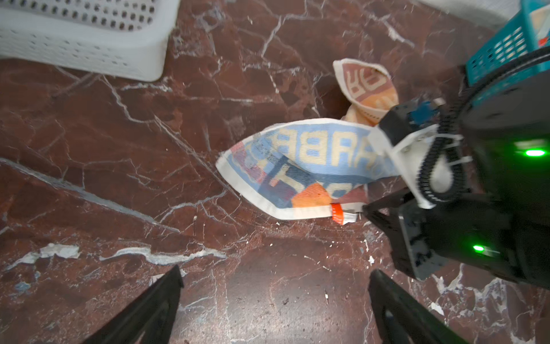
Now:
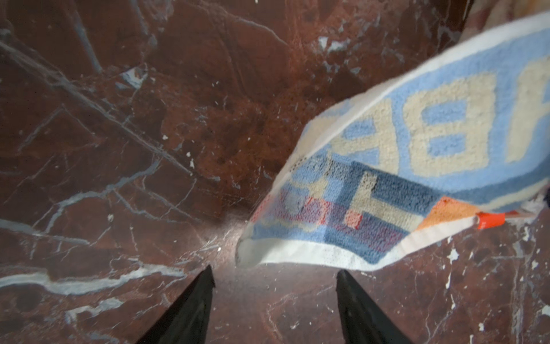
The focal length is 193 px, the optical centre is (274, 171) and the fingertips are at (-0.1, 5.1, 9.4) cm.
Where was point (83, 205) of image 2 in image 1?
[184, 209]
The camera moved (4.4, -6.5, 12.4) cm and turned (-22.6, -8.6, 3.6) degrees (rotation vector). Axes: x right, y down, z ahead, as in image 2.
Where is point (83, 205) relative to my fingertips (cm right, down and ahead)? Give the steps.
Same point in image 1: (184, 209)
Lens distortion: small
Corrected for the turn = (184, 209) rotated by (22.6, 8.6, -3.6) degrees = (218, 136)
Shift in x = 218 - 83 = 135 px
Pixels from centre = 218 - 274 = -56 px
Depth = (focal length * move right - pixels from centre * move ahead) / shift = (193 * 4.4 - (-56) * 12.4) / 135 = (849.2 - (-694.4)) / 135 = 1543.6 / 135 = 11.4 cm
Right of the camera = (x - centre x) * depth / focal length = (83 - 274) * 11.4 / 193 = -11.3 cm
Down from the camera = (y - centre y) * depth / focal length = (205 - 171) * 11.4 / 193 = 2.0 cm
From the fingertips = (right, down, depth) - fingertips = (-11.3, 2.0, 11.4) - (-0.1, 5.1, 9.4) = (-11.2, -3.1, 2.0) cm
Between the fingers? no
